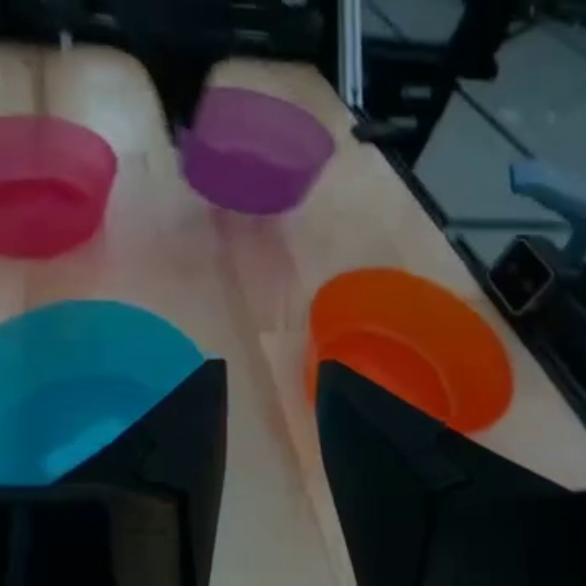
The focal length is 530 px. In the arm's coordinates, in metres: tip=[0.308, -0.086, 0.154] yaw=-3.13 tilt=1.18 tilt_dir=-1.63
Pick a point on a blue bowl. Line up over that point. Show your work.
Blue bowl: at (59, 399)
Spot straight below the gripper: below the image
Error right in the image ~ -0.077 m
Error up in the image ~ 0.099 m
Image right, in the arm's axes = (cos(yaw), sin(yaw)) = (cos(-3.13), sin(-3.13)) = (-1.000, -0.012)
Image up, in the arm's axes = (-sin(yaw), cos(yaw)) = (0.012, -1.000)
Move = error right * image right + error up * image up = -0.077 * (-1.000, -0.012) + 0.099 * (0.012, -1.000) = (0.078, -0.098) m
Goal = tip + move = (0.308, -0.086) + (0.078, -0.098) = (0.386, -0.184) m
Length of the move = sqrt(0.078**2 + (-0.098)**2) = 0.125 m
Lined up before moving (within 0.02 m)? 0.125 >= 0.02, so no
